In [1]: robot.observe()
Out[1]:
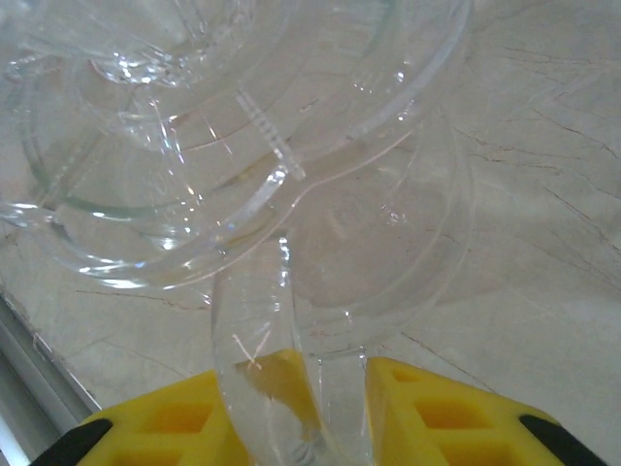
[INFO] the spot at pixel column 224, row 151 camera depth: 7.3 inches
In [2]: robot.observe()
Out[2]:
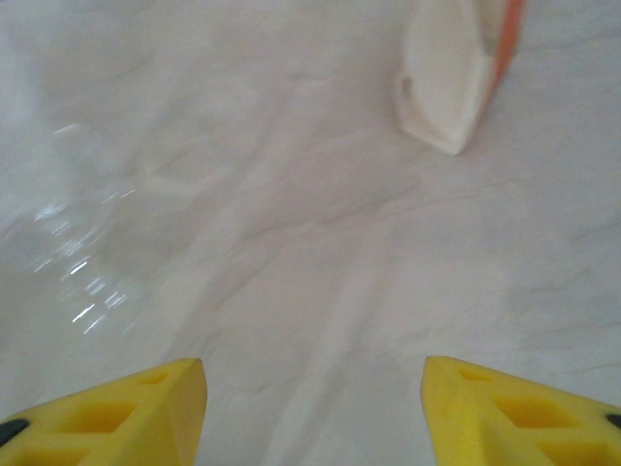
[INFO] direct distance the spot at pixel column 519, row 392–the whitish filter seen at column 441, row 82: 10.4 inches
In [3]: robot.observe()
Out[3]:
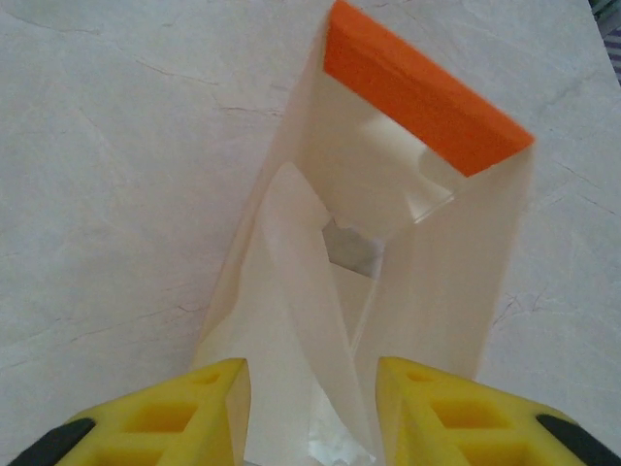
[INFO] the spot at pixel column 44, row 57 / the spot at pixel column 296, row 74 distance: 5.2 inches
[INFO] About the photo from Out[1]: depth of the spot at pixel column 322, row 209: 6.2 inches
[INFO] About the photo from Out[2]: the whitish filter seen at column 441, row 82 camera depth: 11.2 inches
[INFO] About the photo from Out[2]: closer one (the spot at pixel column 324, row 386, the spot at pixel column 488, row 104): The spot at pixel column 324, row 386
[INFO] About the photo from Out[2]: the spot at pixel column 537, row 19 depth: 13.7 inches
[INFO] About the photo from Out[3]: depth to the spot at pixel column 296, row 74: 8.7 inches
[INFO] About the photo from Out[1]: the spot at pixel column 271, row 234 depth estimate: 6.3 inches
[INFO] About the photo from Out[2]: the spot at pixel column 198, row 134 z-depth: 14.4 inches
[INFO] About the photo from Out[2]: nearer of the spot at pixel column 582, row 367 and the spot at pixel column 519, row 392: The spot at pixel column 519, row 392
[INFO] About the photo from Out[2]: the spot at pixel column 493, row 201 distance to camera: 11.8 inches
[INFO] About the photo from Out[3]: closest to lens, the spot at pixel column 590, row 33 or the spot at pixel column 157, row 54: The spot at pixel column 157, row 54
